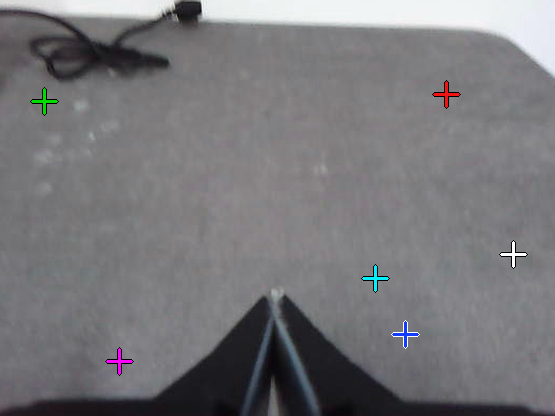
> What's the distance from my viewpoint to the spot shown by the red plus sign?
approx. 557 millimeters
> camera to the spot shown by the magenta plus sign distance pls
approx. 261 millimeters
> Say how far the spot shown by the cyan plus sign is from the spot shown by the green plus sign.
approx. 369 millimeters
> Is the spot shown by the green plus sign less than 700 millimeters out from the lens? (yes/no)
yes
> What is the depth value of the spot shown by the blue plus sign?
approx. 291 millimeters
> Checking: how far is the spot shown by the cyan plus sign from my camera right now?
approx. 324 millimeters
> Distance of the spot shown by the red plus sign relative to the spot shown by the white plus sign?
approx. 263 millimeters
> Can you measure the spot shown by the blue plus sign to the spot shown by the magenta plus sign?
approx. 166 millimeters
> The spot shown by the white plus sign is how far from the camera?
approx. 353 millimeters
